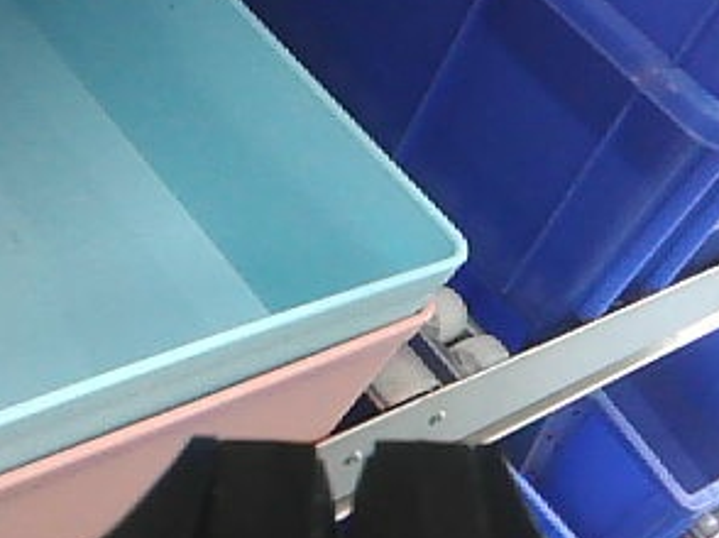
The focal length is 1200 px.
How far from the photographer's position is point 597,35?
0.558 m

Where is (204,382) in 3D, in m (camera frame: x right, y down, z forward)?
(-0.050, 0.037, 0.389)

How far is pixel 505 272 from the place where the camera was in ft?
2.144

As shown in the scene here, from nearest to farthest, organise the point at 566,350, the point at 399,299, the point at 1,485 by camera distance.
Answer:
the point at 1,485 → the point at 399,299 → the point at 566,350

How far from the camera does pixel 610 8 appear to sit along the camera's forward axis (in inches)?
21.98

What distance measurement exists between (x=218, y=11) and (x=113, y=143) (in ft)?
0.272

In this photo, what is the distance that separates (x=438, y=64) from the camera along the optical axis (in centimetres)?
61.8

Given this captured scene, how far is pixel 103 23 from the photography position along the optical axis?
56.7 centimetres

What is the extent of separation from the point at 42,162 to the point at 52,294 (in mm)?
73

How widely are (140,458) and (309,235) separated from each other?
153mm

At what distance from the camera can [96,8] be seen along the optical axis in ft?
1.865

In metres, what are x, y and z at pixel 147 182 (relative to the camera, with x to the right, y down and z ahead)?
(-0.097, -0.040, 0.552)

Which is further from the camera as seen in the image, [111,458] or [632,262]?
[632,262]

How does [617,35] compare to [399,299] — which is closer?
[399,299]

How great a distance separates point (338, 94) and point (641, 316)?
0.224 m

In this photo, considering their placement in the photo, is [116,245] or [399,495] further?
[116,245]

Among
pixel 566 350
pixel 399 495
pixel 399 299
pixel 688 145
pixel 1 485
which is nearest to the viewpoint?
pixel 399 495

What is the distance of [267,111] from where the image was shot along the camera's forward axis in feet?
1.696

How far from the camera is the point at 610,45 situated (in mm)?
555

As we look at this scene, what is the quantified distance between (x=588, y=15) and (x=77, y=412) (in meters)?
0.325

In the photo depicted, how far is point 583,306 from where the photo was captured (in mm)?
649

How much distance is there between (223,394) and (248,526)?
307 millimetres

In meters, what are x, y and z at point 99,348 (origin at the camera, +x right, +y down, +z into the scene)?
(-0.104, 0.032, 0.478)
